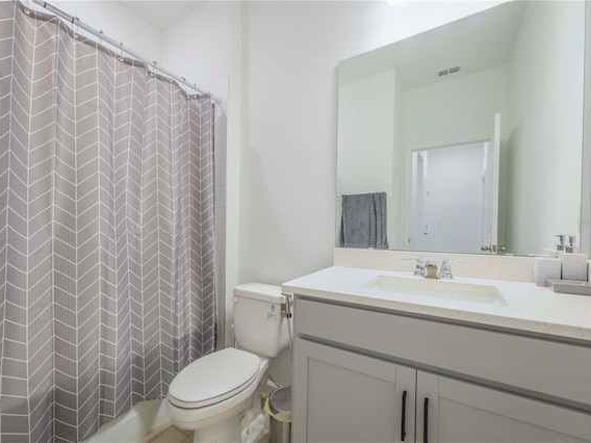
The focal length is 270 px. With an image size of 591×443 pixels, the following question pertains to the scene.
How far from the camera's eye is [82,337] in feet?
3.55

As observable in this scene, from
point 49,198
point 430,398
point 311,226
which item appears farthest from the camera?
point 311,226

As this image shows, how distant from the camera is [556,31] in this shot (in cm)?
110

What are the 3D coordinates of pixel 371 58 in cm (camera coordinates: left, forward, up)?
(-40, 144, 87)

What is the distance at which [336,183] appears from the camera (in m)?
1.53

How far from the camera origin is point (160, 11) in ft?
6.75

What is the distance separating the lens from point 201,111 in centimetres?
169

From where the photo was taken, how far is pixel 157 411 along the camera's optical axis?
146 centimetres

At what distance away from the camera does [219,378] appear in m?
1.19

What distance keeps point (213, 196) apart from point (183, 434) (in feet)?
4.48

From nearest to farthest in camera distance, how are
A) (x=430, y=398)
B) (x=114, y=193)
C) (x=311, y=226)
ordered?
1. (x=430, y=398)
2. (x=114, y=193)
3. (x=311, y=226)

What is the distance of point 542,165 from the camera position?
1.14 metres

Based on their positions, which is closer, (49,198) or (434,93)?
(49,198)

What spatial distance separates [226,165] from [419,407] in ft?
5.25

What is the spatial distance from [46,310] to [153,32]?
2308 mm

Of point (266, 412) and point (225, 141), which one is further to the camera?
point (225, 141)

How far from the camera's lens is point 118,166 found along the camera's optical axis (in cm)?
126

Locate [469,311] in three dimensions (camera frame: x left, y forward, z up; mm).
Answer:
(-460, 731, -239)

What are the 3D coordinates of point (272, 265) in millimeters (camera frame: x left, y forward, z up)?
(159, 1752, -289)

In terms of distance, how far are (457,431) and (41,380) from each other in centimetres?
142

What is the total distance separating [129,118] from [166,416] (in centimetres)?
165

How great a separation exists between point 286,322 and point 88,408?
93 cm

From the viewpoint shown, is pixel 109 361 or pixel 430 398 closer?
pixel 430 398
